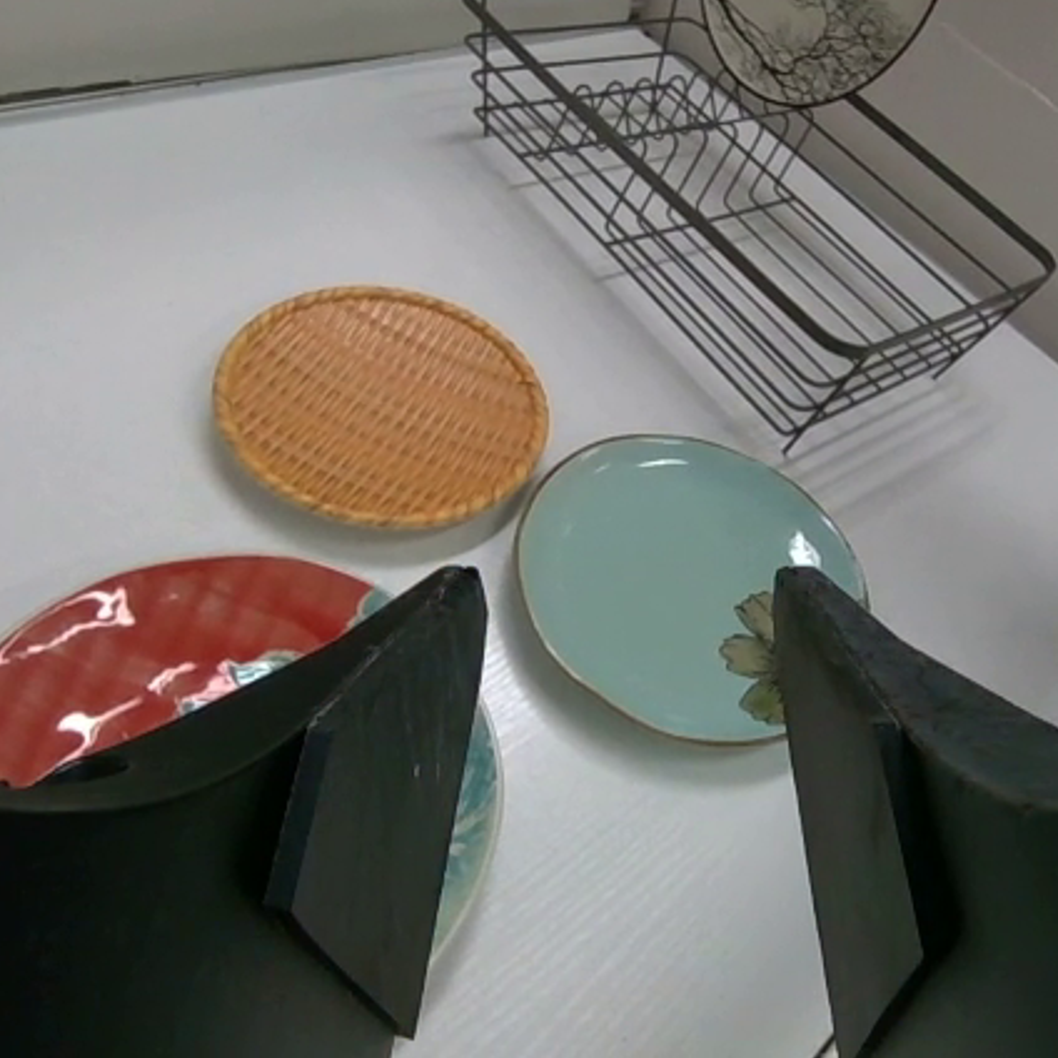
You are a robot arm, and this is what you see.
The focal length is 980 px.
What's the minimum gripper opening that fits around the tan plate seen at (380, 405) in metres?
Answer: 0.174 metres or so.
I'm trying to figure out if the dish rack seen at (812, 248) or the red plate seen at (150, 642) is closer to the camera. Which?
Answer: The red plate is closer.
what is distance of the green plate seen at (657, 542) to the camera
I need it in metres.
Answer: It's 0.546 metres away.
